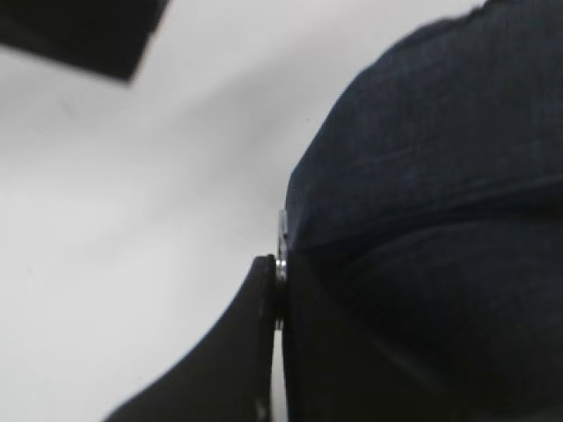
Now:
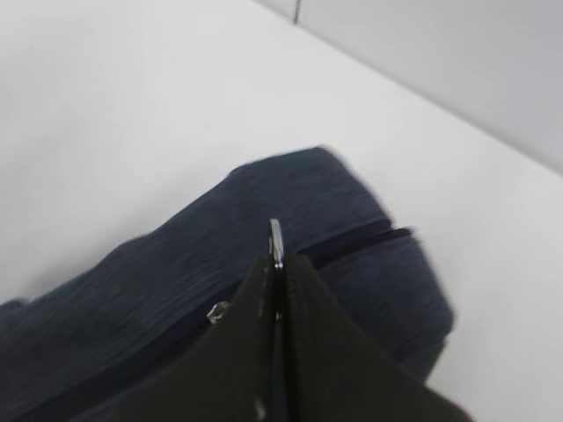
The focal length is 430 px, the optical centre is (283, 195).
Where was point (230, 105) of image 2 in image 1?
[405, 23]
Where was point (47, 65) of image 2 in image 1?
out of view
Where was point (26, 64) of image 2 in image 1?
out of view
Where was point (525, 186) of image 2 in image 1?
out of view
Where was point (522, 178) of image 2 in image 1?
out of view
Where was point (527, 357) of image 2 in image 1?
out of view
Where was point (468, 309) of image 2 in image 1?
out of view
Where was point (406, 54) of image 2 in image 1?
out of view
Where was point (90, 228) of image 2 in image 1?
[261, 132]
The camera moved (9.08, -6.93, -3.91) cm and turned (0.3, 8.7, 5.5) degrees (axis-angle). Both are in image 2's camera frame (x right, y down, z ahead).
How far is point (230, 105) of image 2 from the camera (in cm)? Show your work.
Match in image 1: (405, 23)
Lens distortion: small
Corrected for the turn = (405, 23) rotated by (-0.3, -8.7, -5.5) degrees = (321, 23)
Disparity in x = 321 − 230 = 91 px
Pixels from centre = 321 − 283 = 38 px
Depth = (focal length × move right − pixels from centre × move ahead) ÷ disparity = (430 × 9.08 − 38 × (-3.91)) ÷ 91 = (3904.4 − (-148.58)) ÷ 91 = 4052.98 ÷ 91 = 44.5 cm
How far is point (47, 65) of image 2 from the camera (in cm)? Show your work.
Match in image 1: out of view, so can't triangulate
Estimated depth ≈ 46.9 cm
